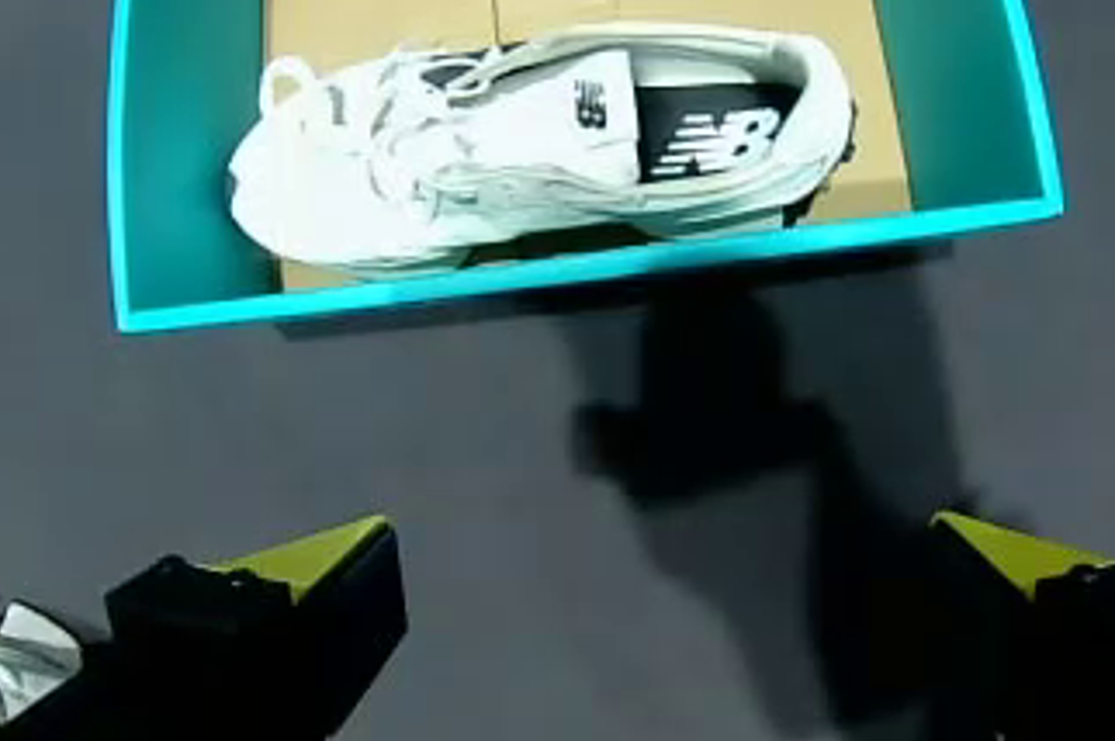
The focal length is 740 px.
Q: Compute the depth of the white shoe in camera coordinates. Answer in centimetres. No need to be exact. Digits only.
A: 27
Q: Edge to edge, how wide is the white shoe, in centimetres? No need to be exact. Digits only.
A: 8
